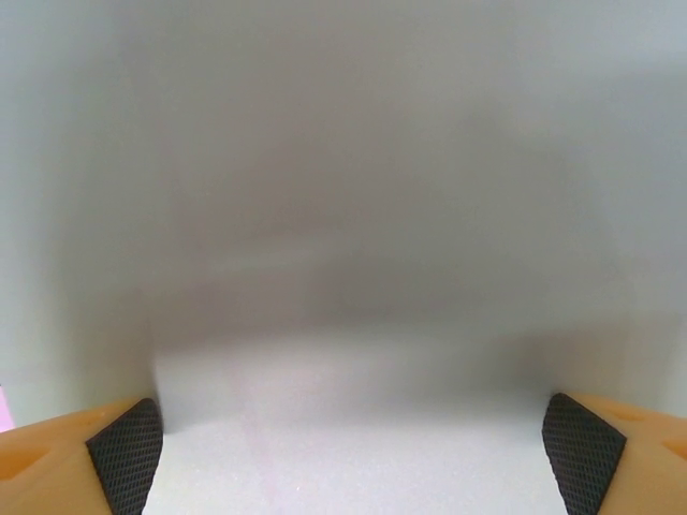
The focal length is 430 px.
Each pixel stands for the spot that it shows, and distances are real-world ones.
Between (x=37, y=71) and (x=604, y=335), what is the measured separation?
0.404ft

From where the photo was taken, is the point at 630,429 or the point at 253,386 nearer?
the point at 630,429

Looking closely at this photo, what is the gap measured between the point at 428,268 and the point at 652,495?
50 millimetres

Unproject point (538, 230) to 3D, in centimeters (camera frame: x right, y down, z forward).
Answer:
(3.8, -0.6, 8.3)

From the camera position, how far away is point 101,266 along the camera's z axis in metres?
0.088

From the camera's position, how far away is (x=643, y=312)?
88mm

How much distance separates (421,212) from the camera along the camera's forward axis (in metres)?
0.083

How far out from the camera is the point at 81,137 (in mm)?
80

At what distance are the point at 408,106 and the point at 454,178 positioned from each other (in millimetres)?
16

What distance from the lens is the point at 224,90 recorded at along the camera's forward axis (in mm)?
77

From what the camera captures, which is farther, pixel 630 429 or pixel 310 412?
pixel 310 412

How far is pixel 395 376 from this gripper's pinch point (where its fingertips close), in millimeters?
13

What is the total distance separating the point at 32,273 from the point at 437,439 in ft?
0.316

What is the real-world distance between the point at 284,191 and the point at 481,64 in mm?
42

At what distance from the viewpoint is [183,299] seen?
90mm

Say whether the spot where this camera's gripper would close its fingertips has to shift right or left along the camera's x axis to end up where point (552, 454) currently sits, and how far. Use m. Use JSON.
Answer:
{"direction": "right", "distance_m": 0.043}

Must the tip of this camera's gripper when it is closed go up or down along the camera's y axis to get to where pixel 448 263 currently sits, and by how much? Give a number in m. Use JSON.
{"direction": "up", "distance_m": 0.034}

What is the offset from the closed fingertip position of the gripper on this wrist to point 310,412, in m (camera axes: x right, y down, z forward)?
(-0.009, 0.000, 0.004)

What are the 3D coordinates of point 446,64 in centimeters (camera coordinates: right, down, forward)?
(1.8, -3.5, 7.5)

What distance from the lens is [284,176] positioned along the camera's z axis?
8.1 cm

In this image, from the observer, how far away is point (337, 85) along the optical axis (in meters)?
0.076

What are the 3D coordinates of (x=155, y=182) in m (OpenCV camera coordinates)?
(-0.037, -0.015, 0.082)

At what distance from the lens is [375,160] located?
0.262ft

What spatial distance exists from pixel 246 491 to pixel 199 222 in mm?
68
